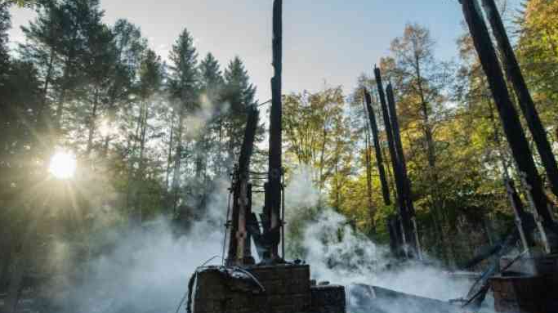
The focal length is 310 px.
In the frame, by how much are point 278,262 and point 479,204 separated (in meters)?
12.2

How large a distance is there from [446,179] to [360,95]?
9.04m

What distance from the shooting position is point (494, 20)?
7.48 m

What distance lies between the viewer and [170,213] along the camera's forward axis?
22.7m

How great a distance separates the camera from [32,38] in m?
19.4

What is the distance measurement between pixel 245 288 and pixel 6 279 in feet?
52.2

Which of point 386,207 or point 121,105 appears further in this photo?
point 121,105

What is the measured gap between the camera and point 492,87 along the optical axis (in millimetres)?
6891

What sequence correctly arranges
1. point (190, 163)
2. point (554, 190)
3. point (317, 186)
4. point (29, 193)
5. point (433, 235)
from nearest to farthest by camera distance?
point (554, 190), point (29, 193), point (433, 235), point (317, 186), point (190, 163)

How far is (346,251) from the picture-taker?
16.4 metres

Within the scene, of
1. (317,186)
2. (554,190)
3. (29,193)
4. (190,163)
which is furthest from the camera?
(190,163)

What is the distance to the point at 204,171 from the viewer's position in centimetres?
2583

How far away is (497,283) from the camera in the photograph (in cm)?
603

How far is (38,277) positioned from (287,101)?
673 inches

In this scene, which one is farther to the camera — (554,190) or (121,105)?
(121,105)

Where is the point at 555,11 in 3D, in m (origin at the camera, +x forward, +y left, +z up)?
(8.98, -8.83, 4.64)

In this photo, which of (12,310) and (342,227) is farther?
(342,227)

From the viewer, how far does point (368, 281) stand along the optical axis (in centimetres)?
1190

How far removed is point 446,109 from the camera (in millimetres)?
15314

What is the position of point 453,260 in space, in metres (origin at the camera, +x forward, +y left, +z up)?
(15.25, -8.76, -5.14)

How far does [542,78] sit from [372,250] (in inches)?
427

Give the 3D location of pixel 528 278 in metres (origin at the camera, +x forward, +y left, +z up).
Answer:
(5.51, -4.60, -2.23)

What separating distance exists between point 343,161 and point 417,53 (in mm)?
8806
